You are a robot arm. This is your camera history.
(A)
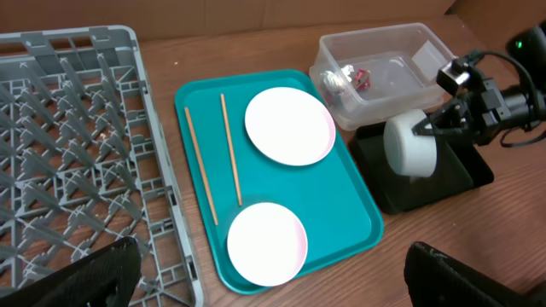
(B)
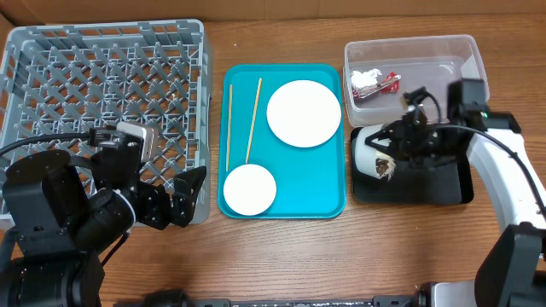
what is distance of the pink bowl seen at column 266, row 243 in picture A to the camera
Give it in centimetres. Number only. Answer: 45.0
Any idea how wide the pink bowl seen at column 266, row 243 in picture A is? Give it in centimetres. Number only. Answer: 12.2
